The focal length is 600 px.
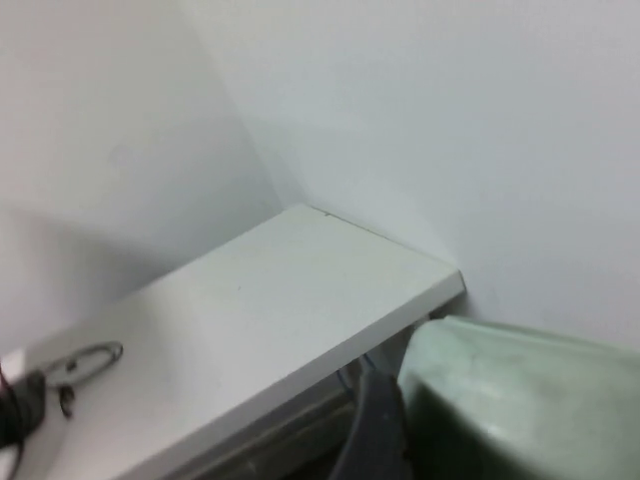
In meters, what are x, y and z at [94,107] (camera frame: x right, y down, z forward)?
(-0.316, -0.186, 0.853)

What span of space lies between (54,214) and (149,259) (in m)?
0.153

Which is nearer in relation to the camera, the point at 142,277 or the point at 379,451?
the point at 379,451

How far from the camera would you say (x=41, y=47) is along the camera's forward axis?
2.646ft

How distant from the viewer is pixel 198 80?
885 millimetres

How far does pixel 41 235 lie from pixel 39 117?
0.172m

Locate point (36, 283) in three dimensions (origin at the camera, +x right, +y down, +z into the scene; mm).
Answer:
(-425, 65, 908)

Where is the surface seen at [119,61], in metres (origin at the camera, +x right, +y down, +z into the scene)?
(-0.278, -0.247, 0.844)

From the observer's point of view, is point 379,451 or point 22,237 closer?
point 379,451

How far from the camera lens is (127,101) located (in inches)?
34.05

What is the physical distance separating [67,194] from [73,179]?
2.4 centimetres

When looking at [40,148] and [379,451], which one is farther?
[40,148]

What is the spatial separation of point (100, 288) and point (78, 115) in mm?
266

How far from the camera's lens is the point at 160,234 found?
3.105 feet

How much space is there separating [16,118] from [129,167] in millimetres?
160

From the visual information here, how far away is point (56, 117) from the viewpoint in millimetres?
842

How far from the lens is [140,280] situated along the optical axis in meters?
0.960

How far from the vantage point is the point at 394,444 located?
0.282ft

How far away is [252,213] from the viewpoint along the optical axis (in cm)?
97.7

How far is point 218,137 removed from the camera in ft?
3.020

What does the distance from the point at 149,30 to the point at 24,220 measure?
326mm
